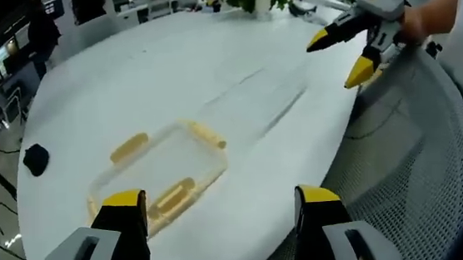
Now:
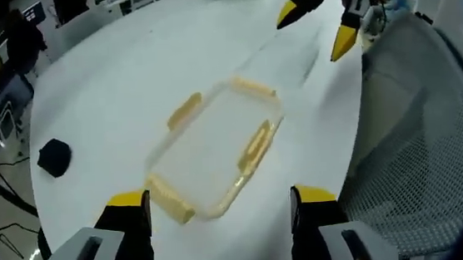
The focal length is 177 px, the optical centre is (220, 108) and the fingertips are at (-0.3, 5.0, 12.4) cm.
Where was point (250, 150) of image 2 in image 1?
[160, 204]
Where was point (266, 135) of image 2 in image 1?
[186, 192]
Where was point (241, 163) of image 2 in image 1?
[150, 213]
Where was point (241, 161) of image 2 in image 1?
[150, 212]
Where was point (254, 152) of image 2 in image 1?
[167, 206]
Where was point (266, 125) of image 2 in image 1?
[188, 182]
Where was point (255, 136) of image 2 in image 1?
[168, 192]
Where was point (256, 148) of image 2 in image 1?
[168, 202]
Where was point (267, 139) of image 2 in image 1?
[190, 194]
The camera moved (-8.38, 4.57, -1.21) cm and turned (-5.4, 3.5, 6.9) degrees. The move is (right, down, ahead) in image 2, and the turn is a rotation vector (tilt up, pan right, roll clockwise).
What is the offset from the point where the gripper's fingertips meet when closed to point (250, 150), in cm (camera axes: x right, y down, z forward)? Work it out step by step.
Same point in image 1: (160, 204)
Lens distortion: too large to triangulate
Depth ≈ 16.2 cm
Right of the camera ≈ 2.8 cm
Down from the camera ≈ 4.0 cm
From the fingertips = (right, down, depth) - fingertips = (2.8, 4.0, 16.2) - (-0.3, 5.0, 12.4) = (3.1, -1.0, 3.8) cm
Between the fingers? no
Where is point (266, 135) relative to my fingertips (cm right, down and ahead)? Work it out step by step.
Same point in image 1: (186, 192)
Lens distortion: small
Without the rotation = (186, 192) rotated by (5.4, -3.5, -6.9) degrees = (185, 177)
Disparity in x = 185 - 266 = -81 px
Pixels from centre = 185 - 220 = -35 px
Depth = (focal length * move right - pixels from centre * move ahead) / disparity = (177 * (-8.38) - (-35) * (-1.21)) / (-81) = (-1483.26 - 42.35) / (-81) = -1525.61 / (-81) = 18.8 cm
Right of the camera ≈ 5.0 cm
Down from the camera ≈ 3.0 cm
From the fingertips = (right, down, depth) - fingertips = (5.0, 3.0, 18.8) - (-0.3, 5.0, 12.4) = (5.3, -2.0, 6.4) cm
Between the fingers? no
